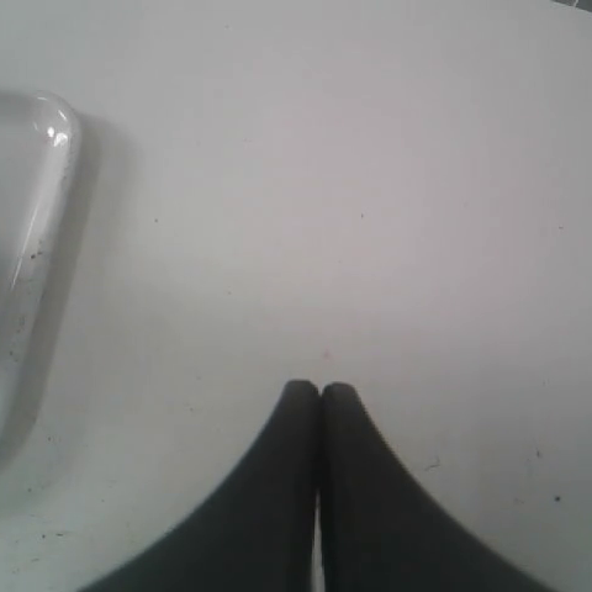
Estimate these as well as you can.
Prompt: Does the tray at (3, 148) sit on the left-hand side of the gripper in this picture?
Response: Yes.

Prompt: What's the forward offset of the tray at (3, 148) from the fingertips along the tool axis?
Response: About 7.8 in.

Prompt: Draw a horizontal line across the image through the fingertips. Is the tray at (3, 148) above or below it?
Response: Above.

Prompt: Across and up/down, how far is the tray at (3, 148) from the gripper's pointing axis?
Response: 5.9 in left, then 0.9 in up.

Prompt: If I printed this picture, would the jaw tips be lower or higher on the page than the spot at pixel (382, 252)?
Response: Lower.

